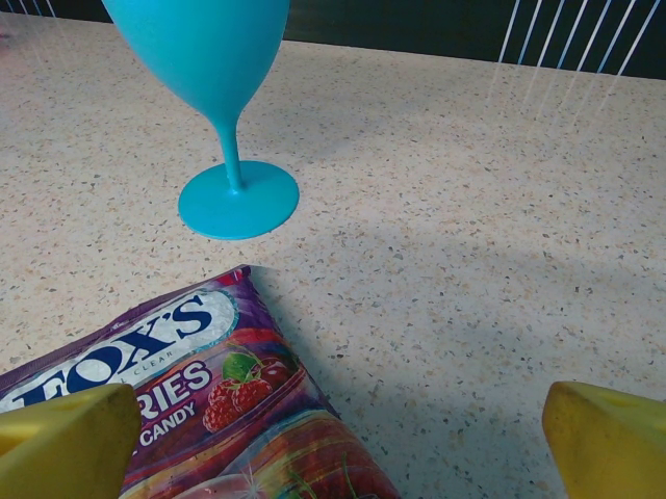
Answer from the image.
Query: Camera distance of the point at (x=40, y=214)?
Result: 246 millimeters
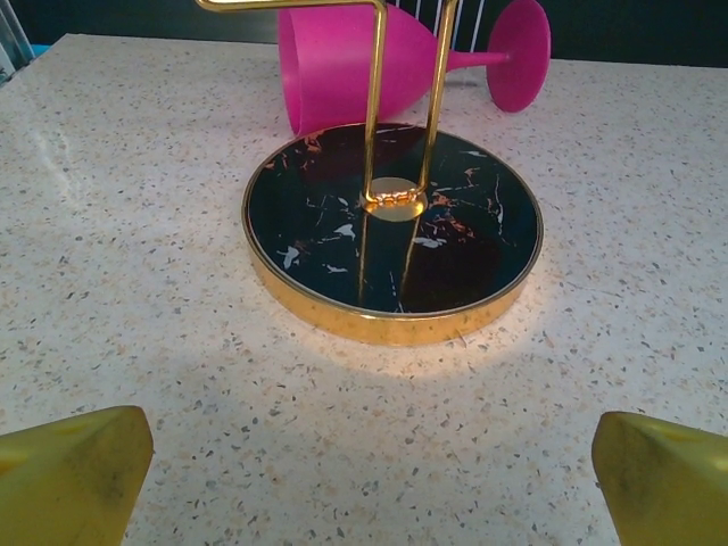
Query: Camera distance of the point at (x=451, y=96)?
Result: 355 millimeters
